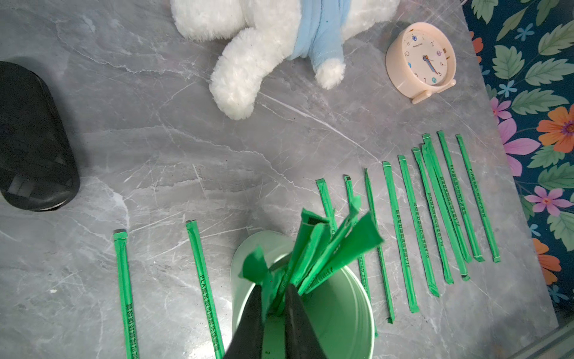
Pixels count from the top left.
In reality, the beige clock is 0.135 metres wide.
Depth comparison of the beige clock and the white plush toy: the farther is the beige clock.
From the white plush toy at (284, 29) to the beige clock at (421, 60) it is 0.289 metres.
